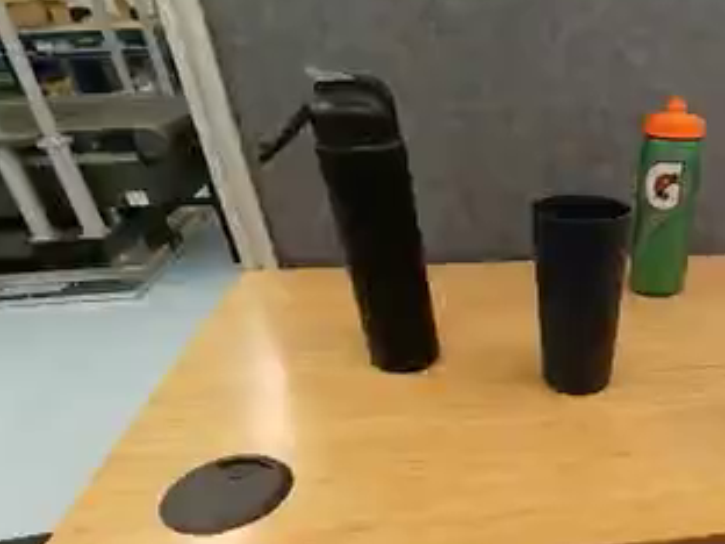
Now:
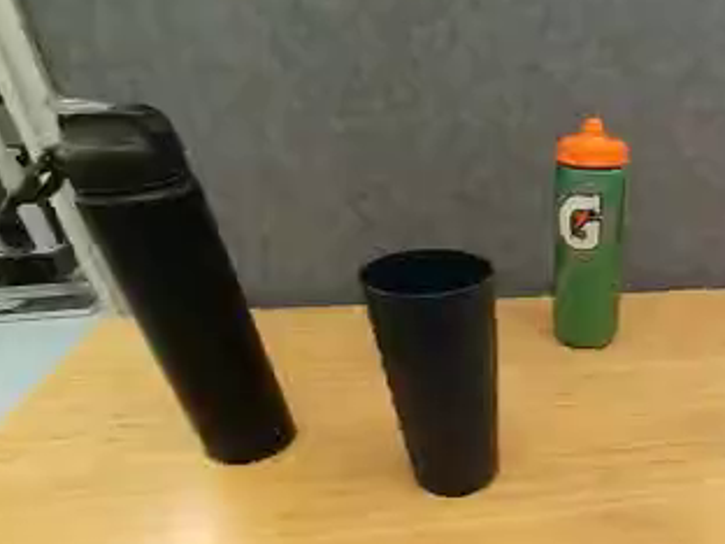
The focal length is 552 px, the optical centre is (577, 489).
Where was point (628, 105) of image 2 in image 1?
[696, 92]
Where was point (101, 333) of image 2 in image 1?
[249, 283]
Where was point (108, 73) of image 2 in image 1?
[265, 58]
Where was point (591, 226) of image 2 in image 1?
[673, 189]
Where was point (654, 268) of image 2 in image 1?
[706, 234]
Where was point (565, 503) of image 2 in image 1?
[667, 401]
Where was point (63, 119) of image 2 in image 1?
[321, 85]
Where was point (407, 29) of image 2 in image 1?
[516, 24]
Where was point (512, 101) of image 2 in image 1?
[596, 86]
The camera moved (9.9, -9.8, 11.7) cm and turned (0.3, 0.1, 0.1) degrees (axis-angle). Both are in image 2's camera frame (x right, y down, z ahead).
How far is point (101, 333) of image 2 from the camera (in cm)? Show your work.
Match in image 1: (249, 283)
Lens distortion: small
Corrected for the turn = (249, 283) rotated by (-0.3, -0.1, -0.1) degrees = (248, 287)
Parallax in x = 248 - 101 = 147 px
Pixels from centre = 248 - 577 = -329 px
Depth = (focal length × move right - pixels from centre × move ahead) / parallax = (552 × 9.9 - (-329) × 11.7) / 147 = (5464.8 - (-3849.3)) / 147 = 9314.1 / 147 = 63.4 cm
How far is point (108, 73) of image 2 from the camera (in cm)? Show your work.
Match in image 1: (265, 58)
Lens distortion: too large to triangulate
Estimated depth ≈ 55.1 cm
